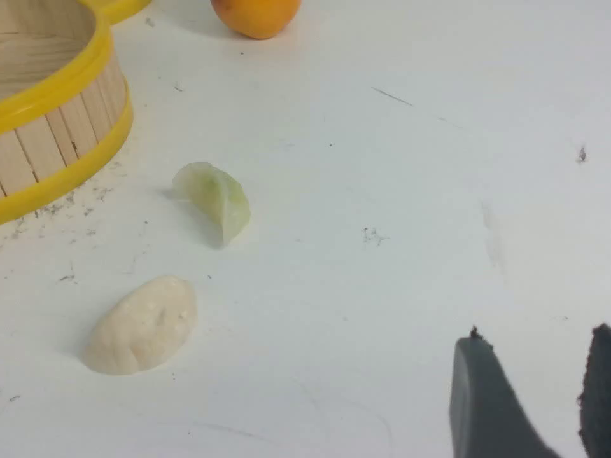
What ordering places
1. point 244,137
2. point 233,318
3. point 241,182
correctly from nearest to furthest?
point 233,318 < point 241,182 < point 244,137

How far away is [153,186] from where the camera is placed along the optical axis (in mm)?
362

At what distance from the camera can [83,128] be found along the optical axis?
35.3cm

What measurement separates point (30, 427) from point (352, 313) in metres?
0.148

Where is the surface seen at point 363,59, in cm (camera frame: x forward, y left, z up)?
(48.0, -4.8, 14.0)

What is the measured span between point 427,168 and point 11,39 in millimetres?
334

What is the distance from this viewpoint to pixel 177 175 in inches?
13.65

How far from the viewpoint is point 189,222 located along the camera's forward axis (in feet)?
1.095

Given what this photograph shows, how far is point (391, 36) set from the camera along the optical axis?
51.0 centimetres

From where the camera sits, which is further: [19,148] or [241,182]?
[241,182]

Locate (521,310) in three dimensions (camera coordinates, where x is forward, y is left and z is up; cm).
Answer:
(27.6, -10.4, -3.9)

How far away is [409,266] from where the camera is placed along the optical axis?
0.301 meters

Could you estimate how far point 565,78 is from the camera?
1.455 ft

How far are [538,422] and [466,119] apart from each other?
0.233 m

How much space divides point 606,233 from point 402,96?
0.182 meters

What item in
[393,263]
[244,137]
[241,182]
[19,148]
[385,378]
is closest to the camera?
[385,378]

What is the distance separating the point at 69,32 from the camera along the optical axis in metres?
0.443

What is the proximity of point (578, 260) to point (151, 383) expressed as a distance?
0.721 feet

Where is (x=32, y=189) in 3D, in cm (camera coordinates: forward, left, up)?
(34.1, 16.0, 2.3)

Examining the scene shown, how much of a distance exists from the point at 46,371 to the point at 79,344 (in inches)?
0.72

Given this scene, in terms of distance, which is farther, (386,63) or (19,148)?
(386,63)

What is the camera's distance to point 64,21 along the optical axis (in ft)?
1.449

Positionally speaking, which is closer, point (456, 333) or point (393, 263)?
point (456, 333)
